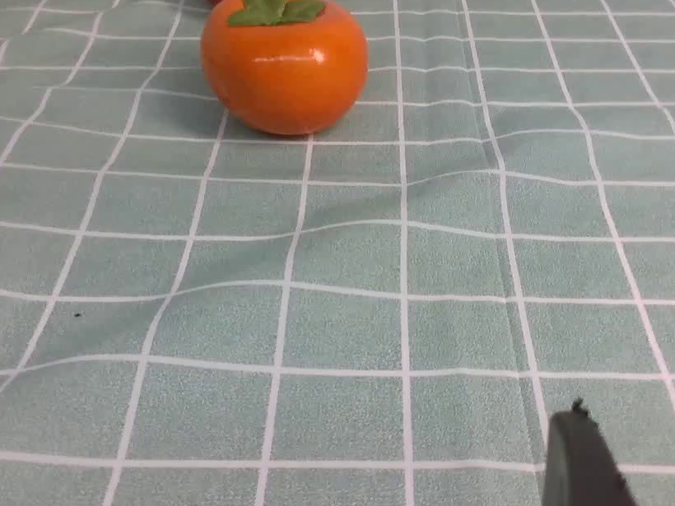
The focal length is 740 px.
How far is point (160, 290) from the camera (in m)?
0.307
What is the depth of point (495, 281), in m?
0.307
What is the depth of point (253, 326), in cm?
28.9
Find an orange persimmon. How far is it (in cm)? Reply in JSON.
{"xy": [283, 58], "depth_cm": 35.1}
